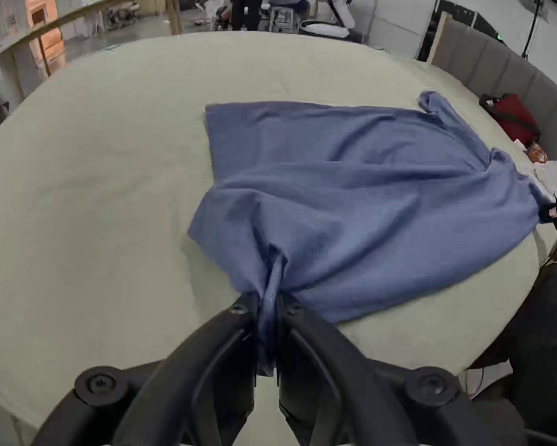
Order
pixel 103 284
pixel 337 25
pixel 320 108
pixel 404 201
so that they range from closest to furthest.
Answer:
pixel 103 284, pixel 404 201, pixel 320 108, pixel 337 25

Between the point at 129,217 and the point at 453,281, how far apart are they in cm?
33.3

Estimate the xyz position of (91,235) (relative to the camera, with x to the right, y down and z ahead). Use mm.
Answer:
(-185, 18, 173)

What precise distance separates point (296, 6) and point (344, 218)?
324.7 cm

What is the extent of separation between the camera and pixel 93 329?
0.430 ft

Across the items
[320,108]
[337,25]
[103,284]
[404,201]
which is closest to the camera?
[103,284]

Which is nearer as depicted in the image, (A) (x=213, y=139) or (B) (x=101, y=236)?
(B) (x=101, y=236)

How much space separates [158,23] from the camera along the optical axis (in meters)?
3.178

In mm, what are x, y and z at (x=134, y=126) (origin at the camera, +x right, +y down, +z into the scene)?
(-218, -142, 271)

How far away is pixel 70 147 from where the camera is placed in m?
0.235

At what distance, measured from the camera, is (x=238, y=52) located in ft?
1.668

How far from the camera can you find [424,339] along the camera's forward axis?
0.500 feet

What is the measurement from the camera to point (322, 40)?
761mm

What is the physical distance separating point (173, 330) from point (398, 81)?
0.786 metres

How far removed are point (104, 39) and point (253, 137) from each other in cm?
603.5

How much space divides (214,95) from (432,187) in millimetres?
366

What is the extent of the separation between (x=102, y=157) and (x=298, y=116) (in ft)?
0.940

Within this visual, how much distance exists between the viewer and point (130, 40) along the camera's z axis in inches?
98.61

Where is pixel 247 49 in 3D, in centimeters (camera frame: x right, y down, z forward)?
(-8.7, -51.3, 52.9)

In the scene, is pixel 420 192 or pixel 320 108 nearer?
pixel 420 192

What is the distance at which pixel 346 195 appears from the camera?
0.211 m

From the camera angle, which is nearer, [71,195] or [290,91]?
[71,195]

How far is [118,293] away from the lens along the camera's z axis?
15.3 centimetres
